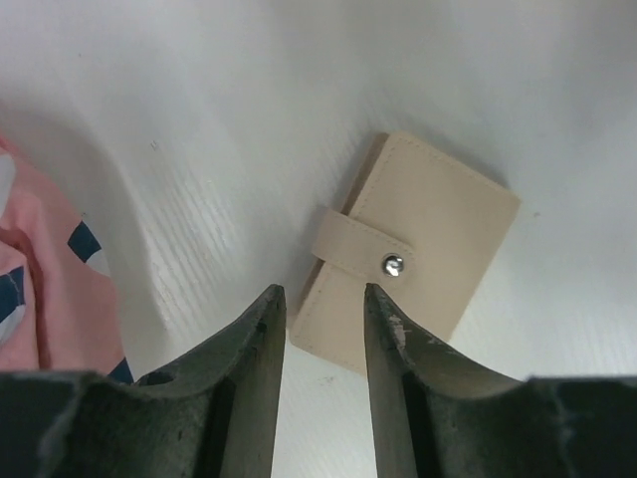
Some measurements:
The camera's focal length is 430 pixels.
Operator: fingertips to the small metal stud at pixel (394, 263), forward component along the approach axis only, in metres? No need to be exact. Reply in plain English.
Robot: The along-axis distance from the fingertips to the small metal stud at pixel (394, 263) works out to 0.03 m.
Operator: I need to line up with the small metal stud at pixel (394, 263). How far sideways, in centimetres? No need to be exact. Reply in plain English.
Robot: The horizontal offset in the image from the tool tip to the small metal stud at pixel (394, 263) is 3 cm right.
